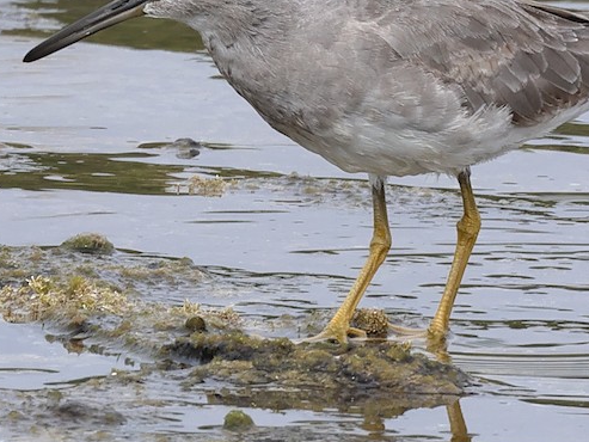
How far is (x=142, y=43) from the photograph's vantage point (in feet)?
50.3

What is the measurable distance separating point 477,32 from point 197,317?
2.21m

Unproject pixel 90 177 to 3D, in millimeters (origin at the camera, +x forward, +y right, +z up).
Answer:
(12306, -1210, 259)

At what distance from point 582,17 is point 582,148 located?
192 cm

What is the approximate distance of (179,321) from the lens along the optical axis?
983 cm

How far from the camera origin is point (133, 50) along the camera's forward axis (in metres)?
15.1

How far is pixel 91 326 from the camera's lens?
32.2 feet

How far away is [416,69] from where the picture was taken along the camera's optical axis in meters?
9.96

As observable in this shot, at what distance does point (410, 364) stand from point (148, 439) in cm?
139

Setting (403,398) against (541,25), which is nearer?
(403,398)

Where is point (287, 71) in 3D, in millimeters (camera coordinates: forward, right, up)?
(9820, -34, 714)

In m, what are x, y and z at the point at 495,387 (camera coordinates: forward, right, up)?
(9.20, 0.90, -0.75)

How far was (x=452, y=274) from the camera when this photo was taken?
33.6 feet

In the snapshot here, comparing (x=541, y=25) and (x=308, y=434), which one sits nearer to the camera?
(x=308, y=434)

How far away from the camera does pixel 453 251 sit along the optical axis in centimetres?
1131

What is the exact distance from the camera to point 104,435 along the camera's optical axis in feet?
27.8

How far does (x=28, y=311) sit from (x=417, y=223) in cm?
280

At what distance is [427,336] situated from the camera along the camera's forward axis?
9.88 metres

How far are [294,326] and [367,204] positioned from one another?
2075mm

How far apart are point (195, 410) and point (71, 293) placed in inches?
56.0

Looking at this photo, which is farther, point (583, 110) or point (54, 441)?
point (583, 110)
